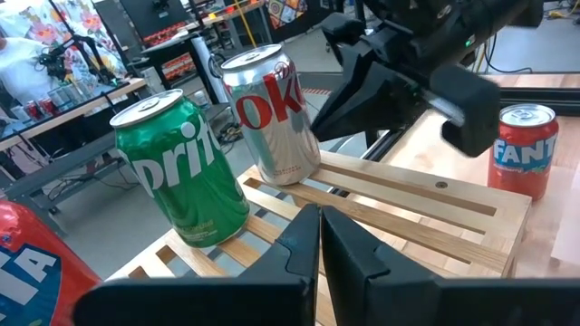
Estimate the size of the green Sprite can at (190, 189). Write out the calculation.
True size ~ 12.3 cm
Edges: (143, 101), (219, 242)
Apparent size = sqrt((219 - 143)**2 + (242 - 101)**2) = 160 px
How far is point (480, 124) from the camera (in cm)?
18.0
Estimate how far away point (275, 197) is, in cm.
29.0
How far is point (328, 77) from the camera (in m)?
3.539
